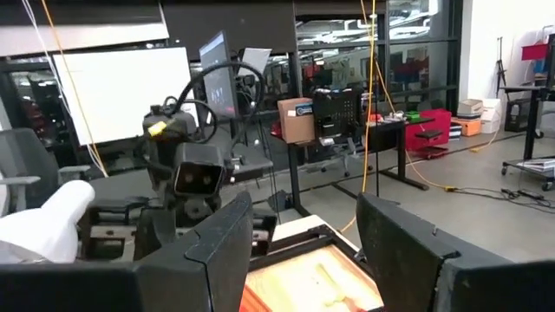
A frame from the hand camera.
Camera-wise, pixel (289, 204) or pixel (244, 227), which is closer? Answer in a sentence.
The nearer one is pixel (244, 227).
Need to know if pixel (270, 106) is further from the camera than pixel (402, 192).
Yes
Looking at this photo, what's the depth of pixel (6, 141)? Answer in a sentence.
It's roughly 2.19 meters from the lens.
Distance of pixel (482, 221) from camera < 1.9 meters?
No
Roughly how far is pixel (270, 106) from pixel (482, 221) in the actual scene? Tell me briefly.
Looks like 2.59 meters.
